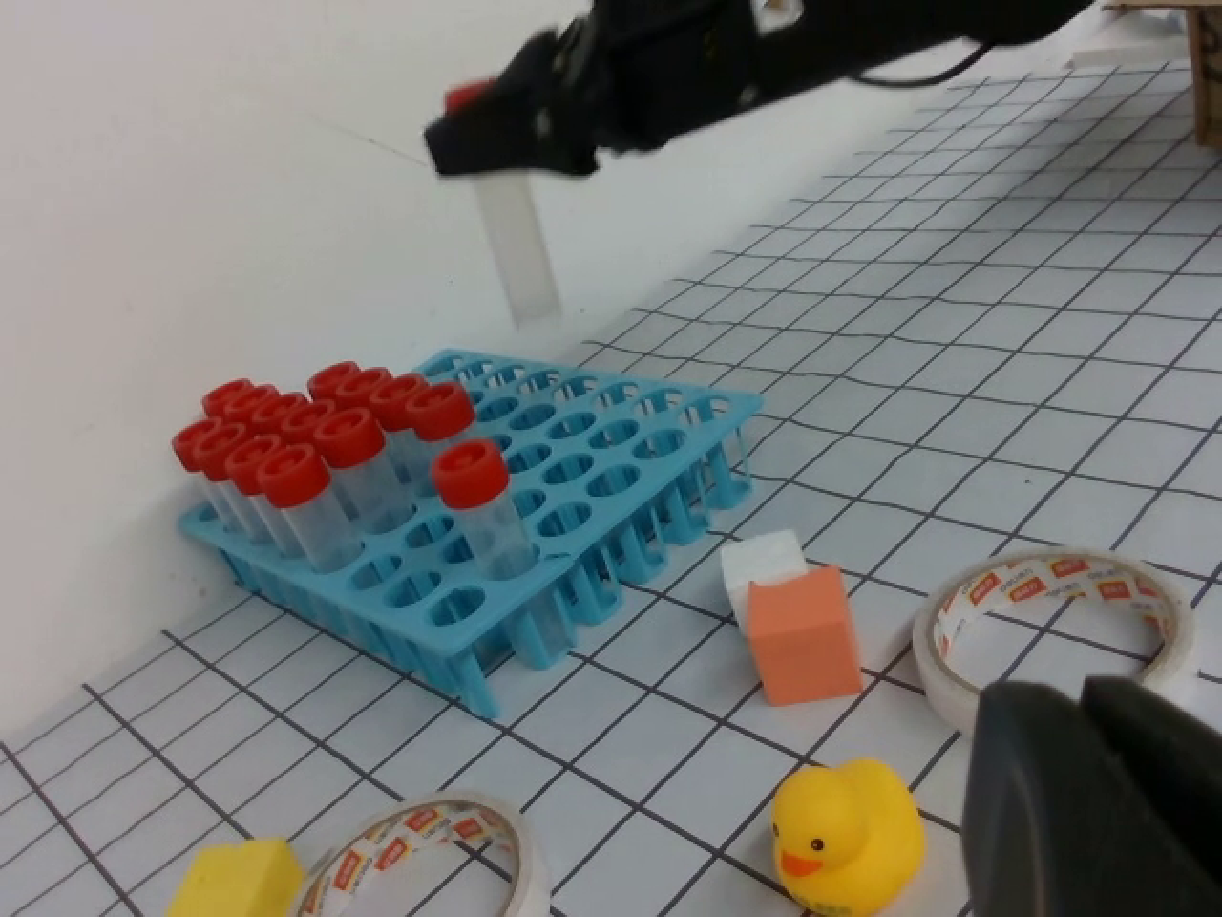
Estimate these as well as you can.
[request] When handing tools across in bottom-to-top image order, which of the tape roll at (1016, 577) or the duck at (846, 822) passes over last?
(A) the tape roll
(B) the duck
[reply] (A) the tape roll
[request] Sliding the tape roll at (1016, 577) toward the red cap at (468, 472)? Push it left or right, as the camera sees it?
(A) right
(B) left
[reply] (B) left
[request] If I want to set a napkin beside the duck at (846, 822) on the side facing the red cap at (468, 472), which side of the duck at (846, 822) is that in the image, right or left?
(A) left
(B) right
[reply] (A) left
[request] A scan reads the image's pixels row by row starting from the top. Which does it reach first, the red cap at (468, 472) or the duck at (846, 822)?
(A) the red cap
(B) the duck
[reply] (A) the red cap
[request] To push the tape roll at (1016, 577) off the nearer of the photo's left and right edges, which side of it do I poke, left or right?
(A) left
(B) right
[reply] (A) left
